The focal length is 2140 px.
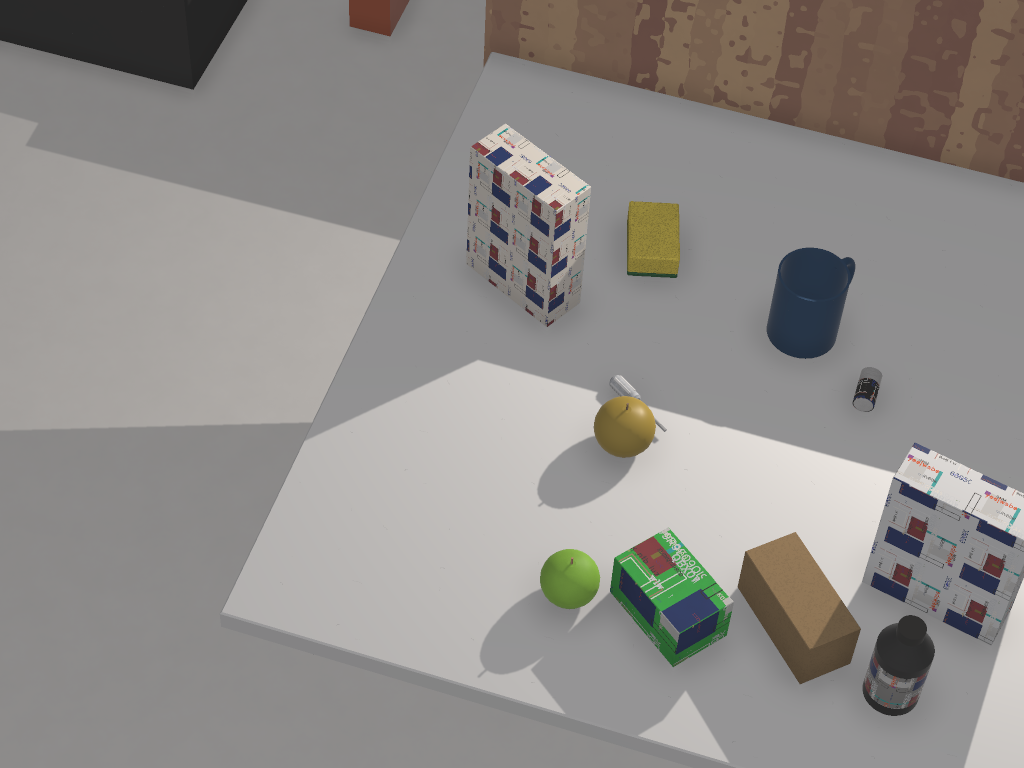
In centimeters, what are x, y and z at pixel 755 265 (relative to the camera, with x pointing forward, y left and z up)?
(269.7, -30.7, 14.9)

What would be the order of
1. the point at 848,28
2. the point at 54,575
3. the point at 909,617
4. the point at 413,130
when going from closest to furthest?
the point at 909,617 → the point at 848,28 → the point at 54,575 → the point at 413,130

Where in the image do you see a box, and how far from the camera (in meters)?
[671,596], 2.298 meters

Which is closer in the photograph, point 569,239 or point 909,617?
point 909,617

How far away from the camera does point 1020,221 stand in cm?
276.3

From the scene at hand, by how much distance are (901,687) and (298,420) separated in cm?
155.6

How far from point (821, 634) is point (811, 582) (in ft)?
0.22

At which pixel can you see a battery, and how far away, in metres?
(867, 389), 2.544 metres

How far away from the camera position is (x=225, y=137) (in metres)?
3.99

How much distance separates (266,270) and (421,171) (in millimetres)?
369

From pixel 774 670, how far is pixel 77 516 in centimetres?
148.9

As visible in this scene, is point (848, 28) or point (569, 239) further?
point (848, 28)

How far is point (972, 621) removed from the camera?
7.685 feet

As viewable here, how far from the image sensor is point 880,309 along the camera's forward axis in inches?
104.68

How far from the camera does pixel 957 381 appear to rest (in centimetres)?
259.1

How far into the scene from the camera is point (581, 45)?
2.87 meters

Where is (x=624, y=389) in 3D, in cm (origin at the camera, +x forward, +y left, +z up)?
(254.0, -13.3, -0.7)

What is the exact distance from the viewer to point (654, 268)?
2665 millimetres

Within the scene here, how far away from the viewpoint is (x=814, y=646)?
2261 millimetres
